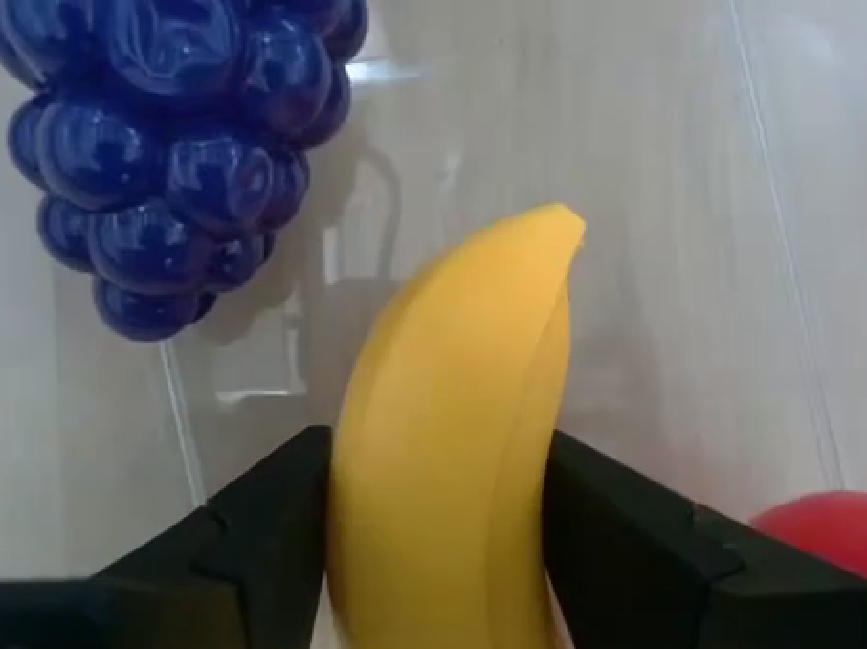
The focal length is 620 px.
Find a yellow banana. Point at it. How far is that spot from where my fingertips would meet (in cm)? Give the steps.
Where the fingertips would meet: pixel (434, 459), depth ≈ 11.0 cm
Yellow banana: pixel (454, 393), depth ≈ 8.3 cm
Ahead = object depth − fingertip depth = 8.3 − 11.0 = -2.7 cm
Right of the fingertips ≈ 0.0 cm
Down from the fingertips ≈ -1.3 cm
Straight-line distance = √(ahead² + right² + down²) = √((-2.7)² + 0.0² + (-1.3)²) = 3.0 cm
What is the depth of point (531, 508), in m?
0.087
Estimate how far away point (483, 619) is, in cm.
8.3
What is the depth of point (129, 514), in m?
0.106
